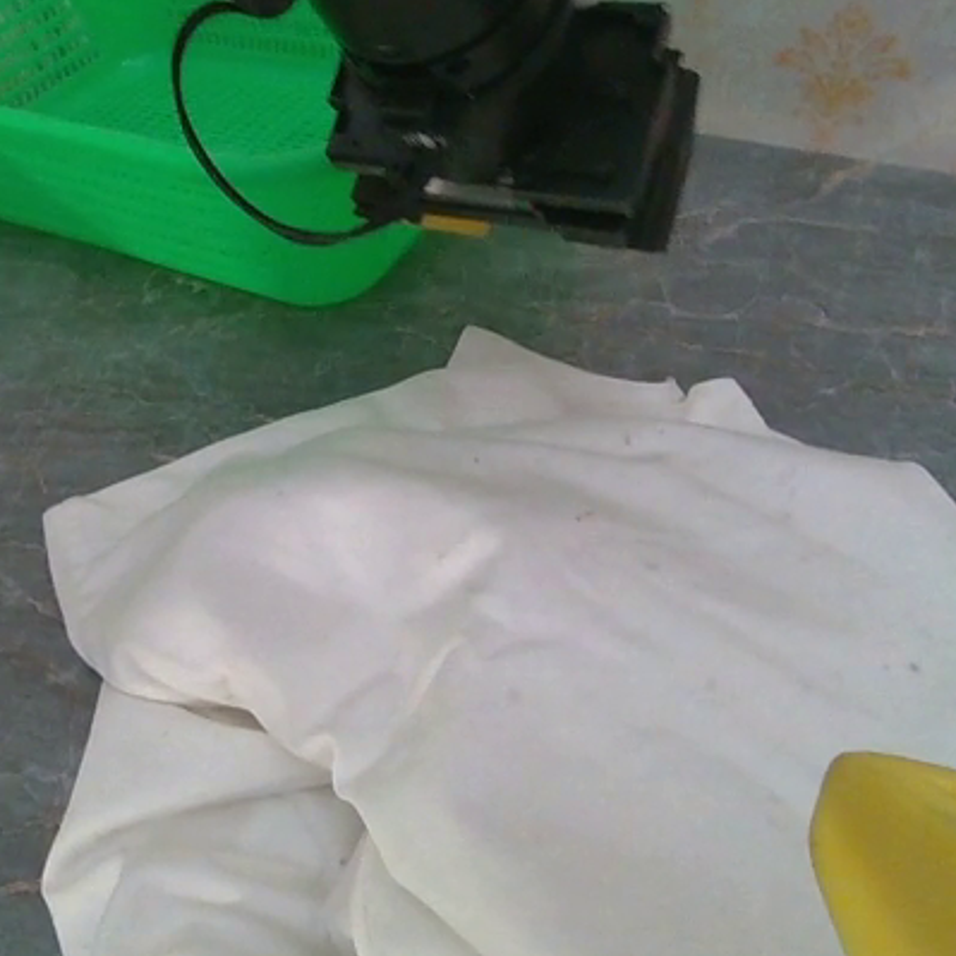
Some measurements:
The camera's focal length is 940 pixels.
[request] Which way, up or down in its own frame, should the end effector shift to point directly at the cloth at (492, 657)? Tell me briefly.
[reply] Go down.
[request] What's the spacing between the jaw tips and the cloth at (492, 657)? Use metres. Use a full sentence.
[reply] The distance from the fingertips to the cloth at (492, 657) is 0.144 m.
